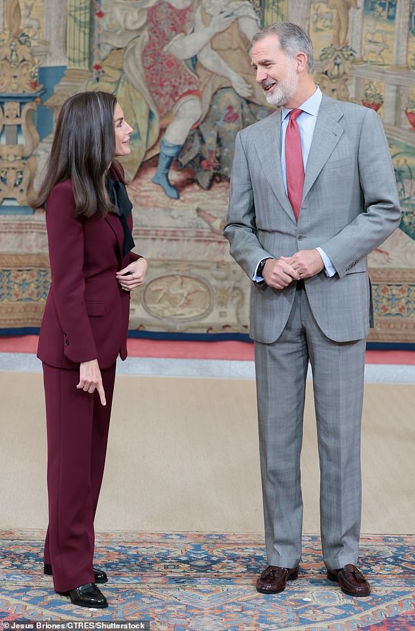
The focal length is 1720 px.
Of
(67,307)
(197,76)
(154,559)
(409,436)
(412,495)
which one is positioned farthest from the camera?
(197,76)

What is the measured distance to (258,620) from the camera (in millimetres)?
6504

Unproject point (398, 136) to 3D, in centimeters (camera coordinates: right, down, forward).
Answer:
(169, -158, 1523)

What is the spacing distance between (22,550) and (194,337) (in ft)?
25.4

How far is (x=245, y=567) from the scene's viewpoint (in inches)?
299

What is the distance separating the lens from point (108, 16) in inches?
587

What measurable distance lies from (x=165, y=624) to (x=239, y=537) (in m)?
1.97

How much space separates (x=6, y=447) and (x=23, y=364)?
4346 millimetres

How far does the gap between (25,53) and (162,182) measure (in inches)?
64.7

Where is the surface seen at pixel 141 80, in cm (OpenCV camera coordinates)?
(-57, -205, 1504)

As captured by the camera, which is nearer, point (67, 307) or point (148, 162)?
point (67, 307)

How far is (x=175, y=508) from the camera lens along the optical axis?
916 centimetres

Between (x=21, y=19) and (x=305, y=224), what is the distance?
8540 mm

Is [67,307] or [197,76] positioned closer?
[67,307]

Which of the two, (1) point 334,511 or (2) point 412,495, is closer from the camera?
(1) point 334,511

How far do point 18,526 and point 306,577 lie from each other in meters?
1.78

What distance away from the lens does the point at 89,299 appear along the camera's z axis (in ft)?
21.2

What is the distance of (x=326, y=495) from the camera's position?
706 cm

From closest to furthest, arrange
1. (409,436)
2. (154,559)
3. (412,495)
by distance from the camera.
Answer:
1. (154,559)
2. (412,495)
3. (409,436)

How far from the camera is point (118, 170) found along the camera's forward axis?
274 inches

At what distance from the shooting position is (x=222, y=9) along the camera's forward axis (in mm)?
14937

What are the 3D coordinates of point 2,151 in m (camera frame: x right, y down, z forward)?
(-1.78, -1.43, 15.02)

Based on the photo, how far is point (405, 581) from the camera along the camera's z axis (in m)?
7.31
